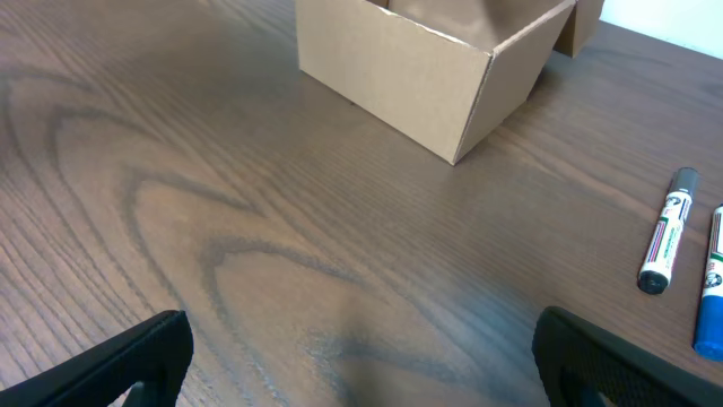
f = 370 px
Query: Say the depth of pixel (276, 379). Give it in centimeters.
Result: The camera sees pixel (276, 379) at a depth of 19.5 cm.
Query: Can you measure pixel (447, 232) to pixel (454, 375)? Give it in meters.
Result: Measured in 3D, the distance from pixel (447, 232) to pixel (454, 375) is 0.096 m.
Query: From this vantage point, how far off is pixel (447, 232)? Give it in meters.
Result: Pixel (447, 232) sits 0.262 m from the camera.
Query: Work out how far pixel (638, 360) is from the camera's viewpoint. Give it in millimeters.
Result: Along the camera's viewing axis, pixel (638, 360) is 67 mm out.
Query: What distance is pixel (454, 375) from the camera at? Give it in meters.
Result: Pixel (454, 375) is at a depth of 0.201 m.
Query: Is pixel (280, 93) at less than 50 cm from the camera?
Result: yes
